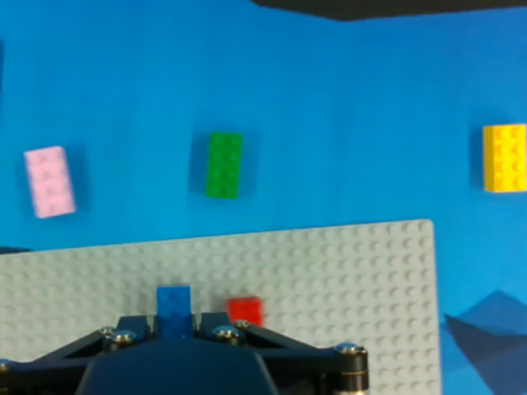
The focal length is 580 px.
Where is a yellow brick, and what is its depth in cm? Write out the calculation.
Position in the image: (505, 137)
Edges: (505, 125), (505, 191)
Size in the image = 191 − 125 = 66 px
Real size ≈ 3.1 cm
Distance from the camera = focal length × real size ÷ size in the image = 580 × 3.1 ÷ 66 = 27.2 cm
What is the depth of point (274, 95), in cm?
28.6
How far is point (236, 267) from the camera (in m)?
0.29
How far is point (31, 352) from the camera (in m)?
0.28
